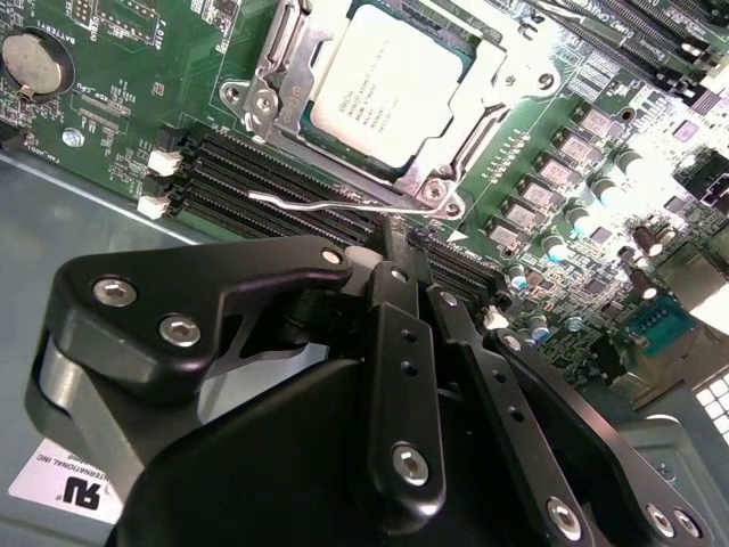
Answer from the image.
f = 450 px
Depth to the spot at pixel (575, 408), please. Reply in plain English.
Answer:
In this image, the depth of the spot at pixel (575, 408) is roughly 10.1 centimetres.
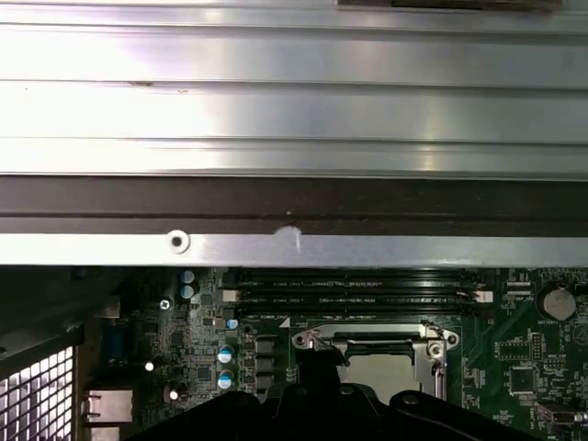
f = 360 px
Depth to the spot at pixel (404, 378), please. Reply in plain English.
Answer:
In this image, the depth of the spot at pixel (404, 378) is roughly 21.4 centimetres.
